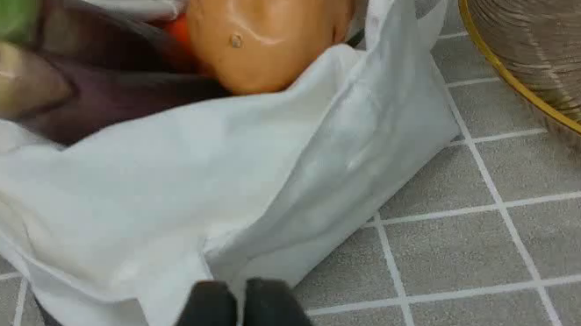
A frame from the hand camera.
Input: The bag at x=201, y=193 and the point at x=518, y=111: distance in m?
Output: 0.165
Input: The point at x=324, y=1 and the potato at x=268, y=4: distance in m?
Output: 0.022
Input: The point at x=508, y=174 and the point at x=37, y=114: distance in m?
Output: 0.188
